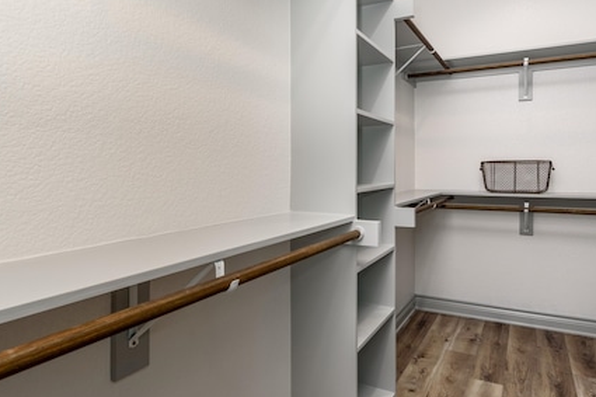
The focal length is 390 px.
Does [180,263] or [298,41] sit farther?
[298,41]

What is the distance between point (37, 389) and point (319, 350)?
884 mm

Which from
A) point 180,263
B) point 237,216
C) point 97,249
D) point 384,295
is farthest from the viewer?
point 384,295

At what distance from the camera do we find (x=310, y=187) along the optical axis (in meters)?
1.40

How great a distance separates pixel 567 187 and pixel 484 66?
954 mm

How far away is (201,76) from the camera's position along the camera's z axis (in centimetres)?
107

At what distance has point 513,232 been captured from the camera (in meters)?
2.60

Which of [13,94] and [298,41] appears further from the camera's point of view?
[298,41]

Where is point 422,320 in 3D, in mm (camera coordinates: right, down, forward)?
(887, 849, 2736)

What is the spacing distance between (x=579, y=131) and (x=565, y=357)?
137 centimetres

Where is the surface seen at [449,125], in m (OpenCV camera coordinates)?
(1.11, -0.53, 2.72)

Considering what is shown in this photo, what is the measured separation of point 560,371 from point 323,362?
145cm

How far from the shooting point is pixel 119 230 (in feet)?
2.92

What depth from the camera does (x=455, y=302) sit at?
280 cm

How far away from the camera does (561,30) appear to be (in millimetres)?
2324

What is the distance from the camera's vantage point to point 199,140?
3.55 feet

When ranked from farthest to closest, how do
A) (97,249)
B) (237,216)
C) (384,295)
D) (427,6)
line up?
(427,6) → (384,295) → (237,216) → (97,249)

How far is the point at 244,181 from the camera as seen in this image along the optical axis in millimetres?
1243

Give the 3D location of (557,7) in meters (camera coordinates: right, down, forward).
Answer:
(1.69, -1.24, 2.33)

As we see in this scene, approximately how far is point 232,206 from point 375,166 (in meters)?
0.79

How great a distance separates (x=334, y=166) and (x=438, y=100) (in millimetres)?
1772

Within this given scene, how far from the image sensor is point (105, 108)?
850 mm

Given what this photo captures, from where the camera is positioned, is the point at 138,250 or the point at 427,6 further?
the point at 427,6
